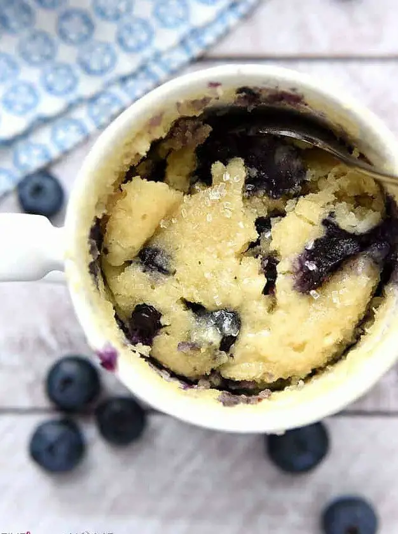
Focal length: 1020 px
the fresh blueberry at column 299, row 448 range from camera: 0.265 meters
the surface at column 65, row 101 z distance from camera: 0.277 meters
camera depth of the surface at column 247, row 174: 0.218 meters
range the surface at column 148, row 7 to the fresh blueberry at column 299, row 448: 0.125 meters
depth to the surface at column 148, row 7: 0.278 meters
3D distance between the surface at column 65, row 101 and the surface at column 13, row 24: 0.026 meters
